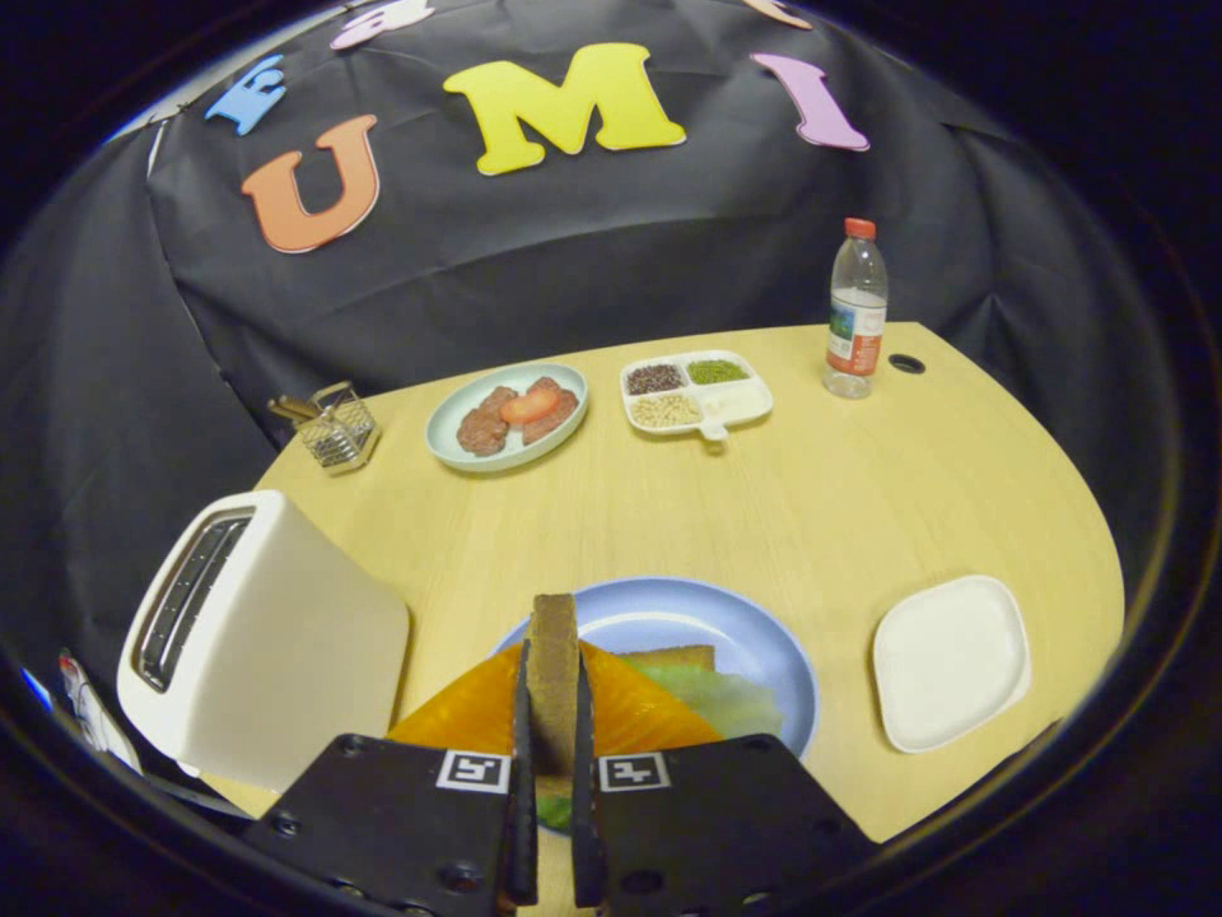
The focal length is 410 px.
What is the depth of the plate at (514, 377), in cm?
50.0
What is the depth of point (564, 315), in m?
0.686
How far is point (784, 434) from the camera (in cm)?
38.1
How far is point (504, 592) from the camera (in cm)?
30.7
